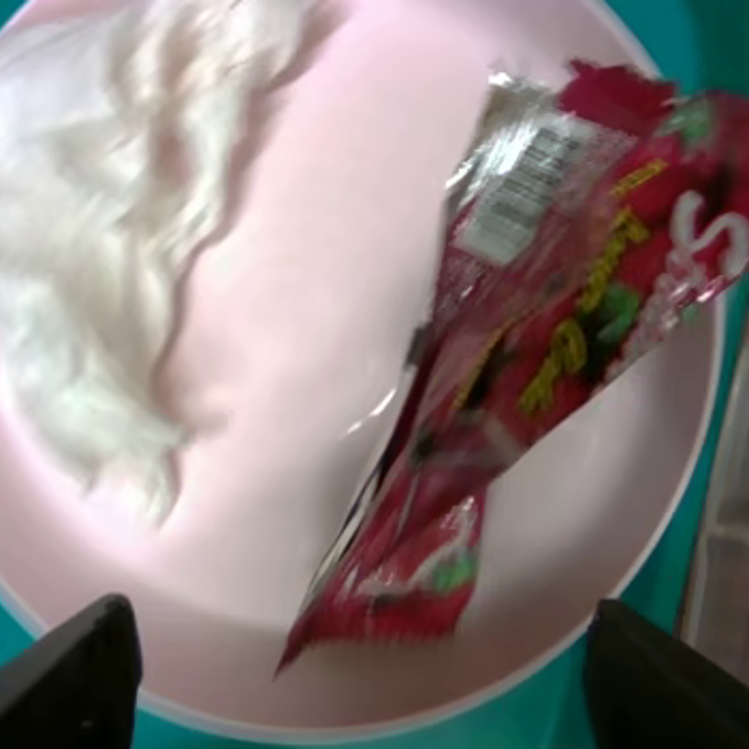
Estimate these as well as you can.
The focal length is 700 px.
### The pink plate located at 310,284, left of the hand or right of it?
left

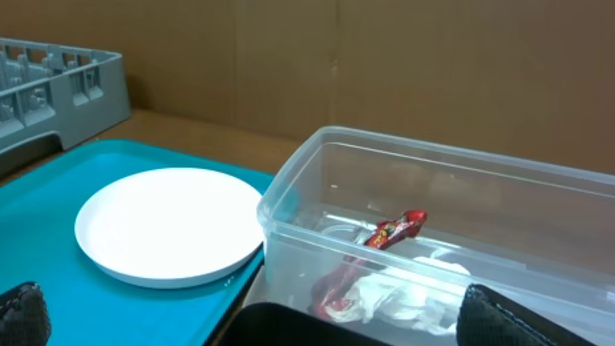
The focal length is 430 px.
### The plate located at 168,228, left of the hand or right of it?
left

